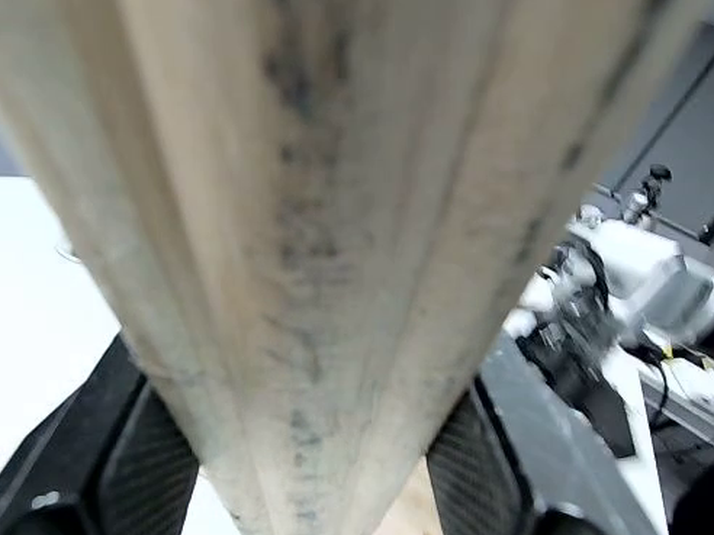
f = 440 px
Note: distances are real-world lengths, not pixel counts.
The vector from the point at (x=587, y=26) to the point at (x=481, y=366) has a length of 4 cm.
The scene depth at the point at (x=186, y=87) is 4 cm.
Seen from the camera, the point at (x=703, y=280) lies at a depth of 36 cm.
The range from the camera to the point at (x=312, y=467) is 7 cm.
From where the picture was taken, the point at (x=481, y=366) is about 7 cm away.
